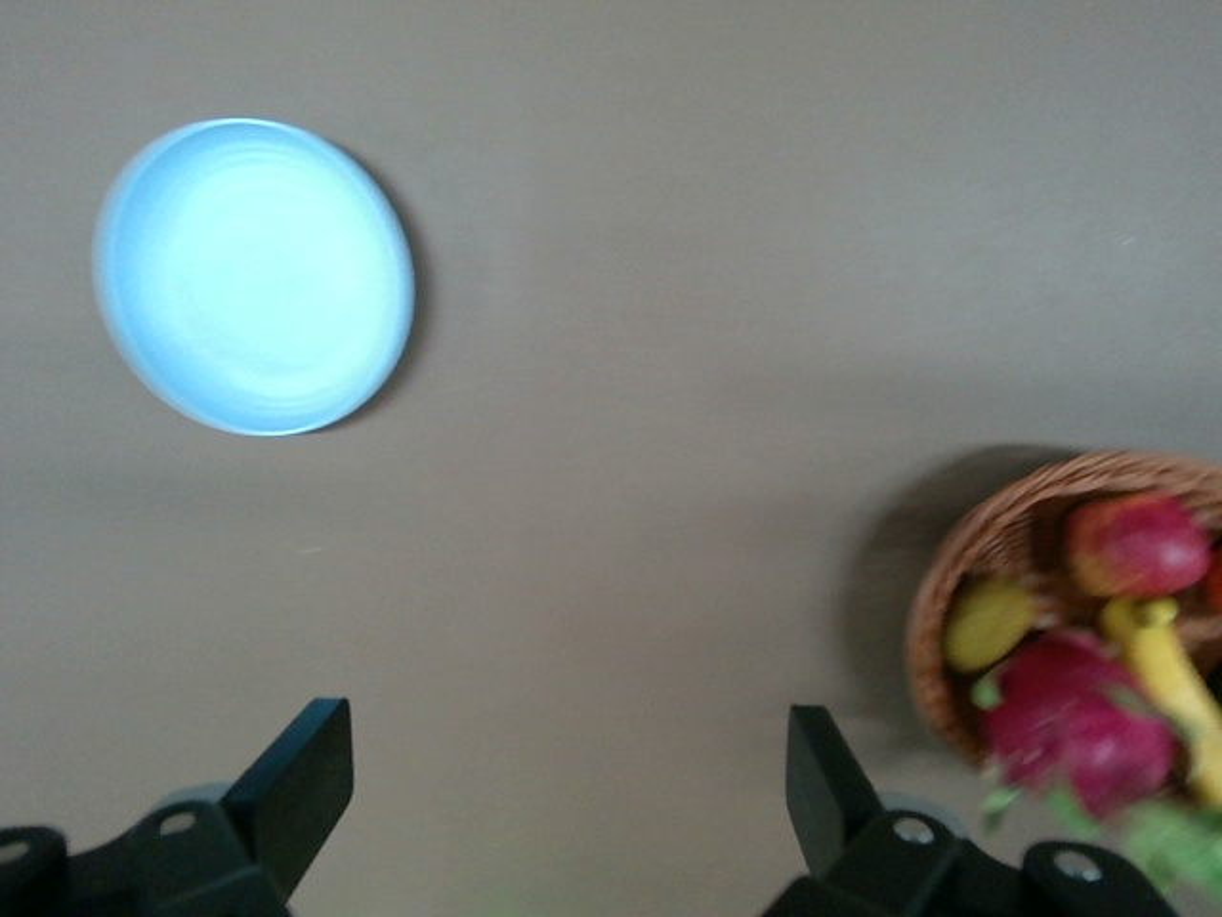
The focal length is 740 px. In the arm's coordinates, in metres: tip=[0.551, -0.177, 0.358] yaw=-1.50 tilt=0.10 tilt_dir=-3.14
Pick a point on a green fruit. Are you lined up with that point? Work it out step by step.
Green fruit: pixel (990, 619)
Where the gripper would land: (605, 461)
Offset right in the image ≈ 0.246 m
Offset up in the image ≈ -0.096 m
Image right, in the arm's axes = (cos(yaw), sin(yaw)) = (cos(-1.50), sin(-1.50)) = (0.071, -0.997)
Image up, in the arm's axes = (-sin(yaw), cos(yaw)) = (0.997, 0.071)
Move = offset right × image right + offset up × image up = 0.246 × (0.071, -0.997) + (-0.096) × (0.997, 0.071) = (-0.078, -0.252) m
Target = tip + move = (0.551, -0.177) + (-0.078, -0.252) = (0.473, -0.429) m
Length of the move = √((-0.078)² + (-0.252)²) = 0.264 m
Lined up (within 0.02 m)? 0.264 ≥ 0.02, so no
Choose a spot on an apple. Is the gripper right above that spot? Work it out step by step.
Apple: pixel (1138, 545)
Where the gripper would land: (605, 461)
Offset right in the image ≈ 0.326 m
Offset up in the image ≈ -0.043 m
Image right, in the arm's axes = (cos(yaw), sin(yaw)) = (cos(-1.50), sin(-1.50)) = (0.071, -0.997)
Image up, in the arm's axes = (-sin(yaw), cos(yaw)) = (0.997, 0.071)
Move = offset right × image right + offset up × image up = 0.326 × (0.071, -0.997) + (-0.043) × (0.997, 0.071) = (-0.020, -0.328) m
Target = tip + move = (0.551, -0.177) + (-0.020, -0.328) = (0.531, -0.505) m
Length of the move = √((-0.020)² + (-0.328)²) = 0.329 m
Lined up (within 0.02 m)? 0.329 ≥ 0.02, so no
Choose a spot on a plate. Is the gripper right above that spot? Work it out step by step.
Plate: pixel (256, 281)
Where the gripper would land: (605, 461)
Offset right in the image ≈ -0.229 m
Offset up in the image ≈ 0.127 m
Image right, in the arm's axes = (cos(yaw), sin(yaw)) = (cos(-1.50), sin(-1.50)) = (0.071, -0.997)
Image up, in the arm's axes = (-sin(yaw), cos(yaw)) = (0.997, 0.071)
Move = offset right × image right + offset up × image up = -0.229 × (0.071, -0.997) + 0.127 × (0.997, 0.071) = (0.110, 0.237) m
Target = tip + move = (0.551, -0.177) + (0.110, 0.237) = (0.661, 0.060) m
Length of the move = √(0.110² + 0.237²) = 0.261 m
Lined up (within 0.02 m)? 0.261 ≥ 0.02, so no
